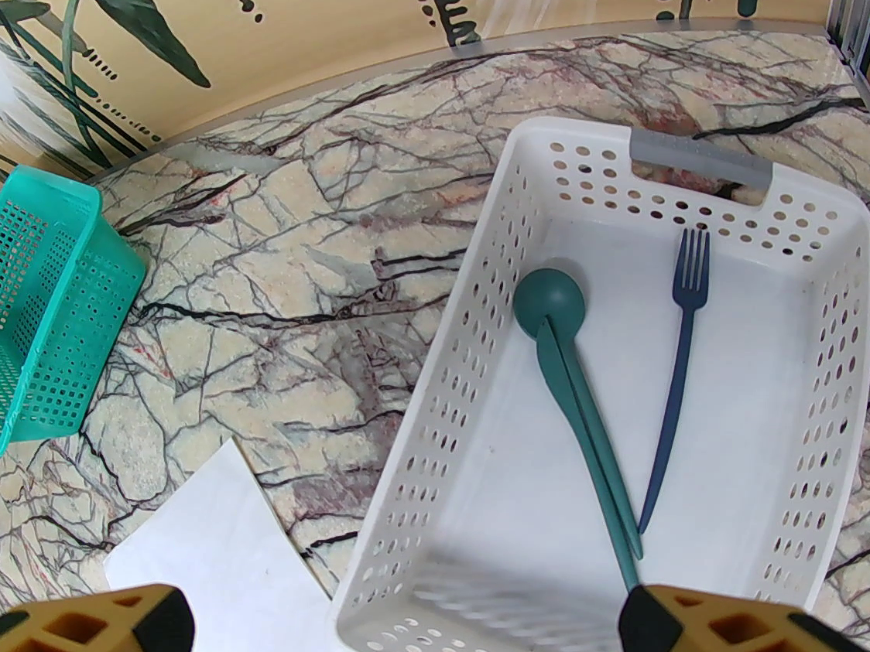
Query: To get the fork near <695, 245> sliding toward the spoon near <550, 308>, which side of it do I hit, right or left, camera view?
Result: Right.
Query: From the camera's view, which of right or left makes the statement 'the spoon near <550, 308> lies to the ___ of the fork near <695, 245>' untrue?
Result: Right.
